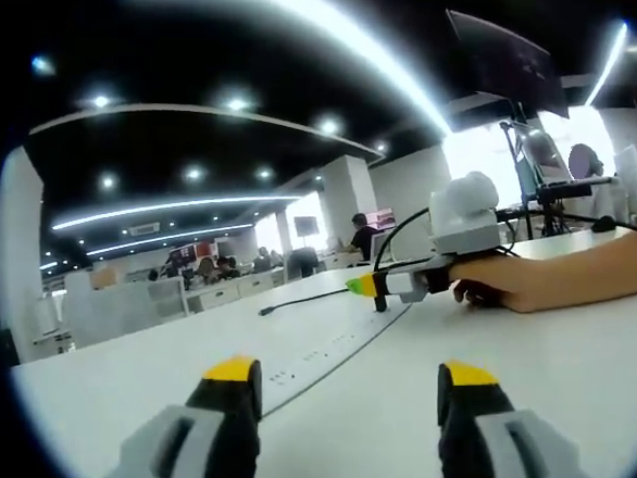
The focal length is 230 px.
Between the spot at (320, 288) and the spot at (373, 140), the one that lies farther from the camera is the spot at (373, 140).
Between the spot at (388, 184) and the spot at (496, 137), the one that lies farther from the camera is the spot at (388, 184).
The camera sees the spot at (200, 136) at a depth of 2.96 m.
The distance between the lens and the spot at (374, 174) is 5.59 m.
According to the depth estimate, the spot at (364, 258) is 3.26 m from the camera.
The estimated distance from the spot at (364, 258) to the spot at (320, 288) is 2.71 m.
